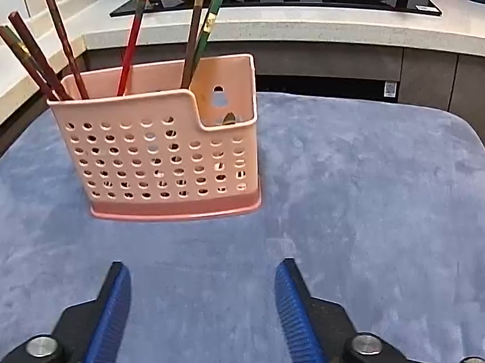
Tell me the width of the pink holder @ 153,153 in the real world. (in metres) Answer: approx. 0.180 metres
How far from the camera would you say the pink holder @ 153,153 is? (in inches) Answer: approx. 13.7 inches
